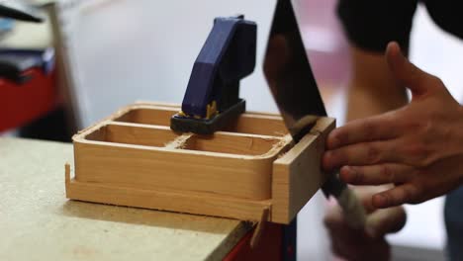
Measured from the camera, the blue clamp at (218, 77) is 96.6 centimetres away.
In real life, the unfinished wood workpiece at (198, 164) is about 22.1 centimetres long.
